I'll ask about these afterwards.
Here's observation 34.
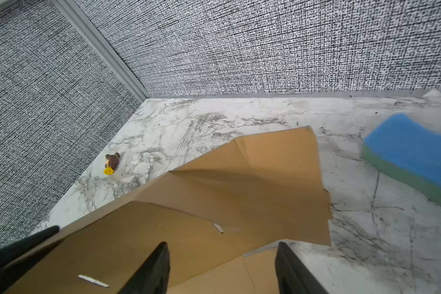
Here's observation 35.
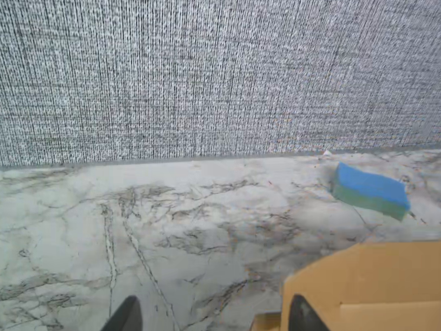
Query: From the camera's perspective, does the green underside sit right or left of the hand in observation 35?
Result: right
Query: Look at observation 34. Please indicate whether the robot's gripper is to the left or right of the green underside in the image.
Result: left
